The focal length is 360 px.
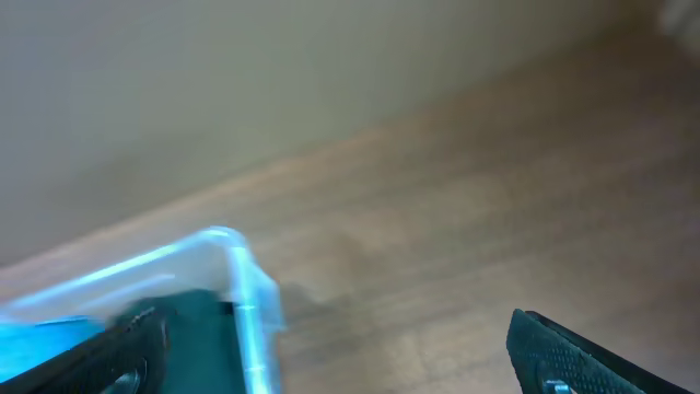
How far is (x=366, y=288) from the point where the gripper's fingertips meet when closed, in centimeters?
34.5

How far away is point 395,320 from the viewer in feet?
1.335

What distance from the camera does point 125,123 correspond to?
0.400 metres

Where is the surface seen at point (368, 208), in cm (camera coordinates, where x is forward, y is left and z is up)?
(47.7, -2.8, -1.7)

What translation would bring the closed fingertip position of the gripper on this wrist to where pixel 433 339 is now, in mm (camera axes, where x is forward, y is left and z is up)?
(295, -96, -124)

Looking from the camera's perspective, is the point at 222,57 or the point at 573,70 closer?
the point at 222,57

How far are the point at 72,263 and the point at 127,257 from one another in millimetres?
96

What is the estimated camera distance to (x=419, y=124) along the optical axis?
520mm

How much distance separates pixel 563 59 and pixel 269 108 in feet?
1.422

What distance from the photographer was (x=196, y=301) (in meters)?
0.395

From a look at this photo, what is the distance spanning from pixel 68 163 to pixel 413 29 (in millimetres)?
441

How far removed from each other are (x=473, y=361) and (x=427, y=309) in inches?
2.75

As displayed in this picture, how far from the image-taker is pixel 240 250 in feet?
1.107

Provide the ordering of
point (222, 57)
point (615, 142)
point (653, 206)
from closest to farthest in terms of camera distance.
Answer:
point (222, 57)
point (653, 206)
point (615, 142)

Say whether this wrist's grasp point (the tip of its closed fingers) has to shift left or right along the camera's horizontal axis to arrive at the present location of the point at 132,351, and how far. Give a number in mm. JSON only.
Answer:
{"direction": "left", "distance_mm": 46}

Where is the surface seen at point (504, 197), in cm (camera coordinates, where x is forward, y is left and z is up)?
(44.5, -19.9, -0.3)

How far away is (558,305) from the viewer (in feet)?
1.246

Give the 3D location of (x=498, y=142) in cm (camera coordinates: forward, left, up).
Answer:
(48.1, -20.6, 7.2)

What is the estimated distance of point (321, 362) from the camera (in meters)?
0.403

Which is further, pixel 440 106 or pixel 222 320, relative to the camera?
pixel 440 106

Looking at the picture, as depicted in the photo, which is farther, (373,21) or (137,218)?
(137,218)

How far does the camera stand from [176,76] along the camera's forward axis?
0.371 meters

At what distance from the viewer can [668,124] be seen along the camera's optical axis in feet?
1.454

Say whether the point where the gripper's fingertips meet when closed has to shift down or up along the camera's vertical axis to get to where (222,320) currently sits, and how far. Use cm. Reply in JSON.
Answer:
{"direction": "down", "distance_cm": 10.0}

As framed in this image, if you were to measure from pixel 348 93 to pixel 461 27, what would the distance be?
0.520 feet

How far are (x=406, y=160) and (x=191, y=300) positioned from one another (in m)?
0.323

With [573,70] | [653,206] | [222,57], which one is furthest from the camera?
[573,70]
